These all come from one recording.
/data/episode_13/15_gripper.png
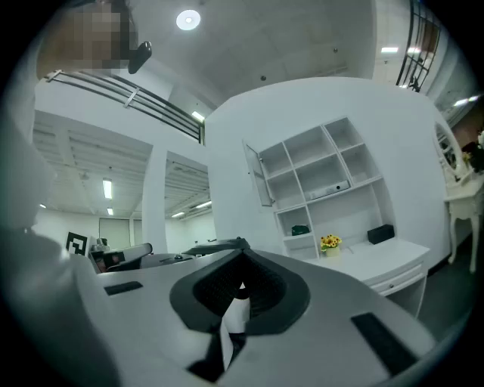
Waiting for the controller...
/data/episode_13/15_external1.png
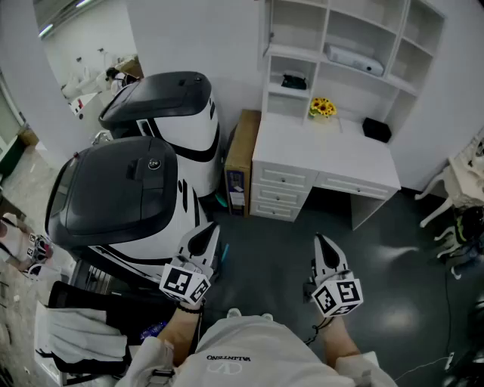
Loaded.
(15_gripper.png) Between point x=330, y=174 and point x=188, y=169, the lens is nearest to point x=330, y=174.
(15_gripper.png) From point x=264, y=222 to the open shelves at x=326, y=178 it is 32.1 inches.
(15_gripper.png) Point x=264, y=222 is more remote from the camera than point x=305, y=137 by 10.7 inches.
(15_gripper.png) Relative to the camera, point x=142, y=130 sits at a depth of 42.7 inches.
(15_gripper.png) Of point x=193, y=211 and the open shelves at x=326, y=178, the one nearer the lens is the open shelves at x=326, y=178.
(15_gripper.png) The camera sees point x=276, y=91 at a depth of 56.5 inches.
